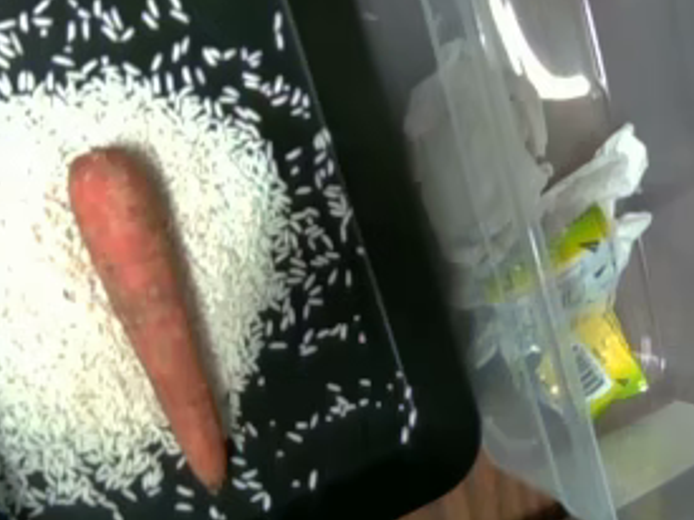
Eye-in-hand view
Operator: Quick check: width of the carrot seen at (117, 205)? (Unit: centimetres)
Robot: It's about 2.3 centimetres across.
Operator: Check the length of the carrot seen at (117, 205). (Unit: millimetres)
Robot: 125 millimetres, roughly.
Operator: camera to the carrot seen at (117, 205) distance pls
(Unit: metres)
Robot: Approximately 0.271 metres.
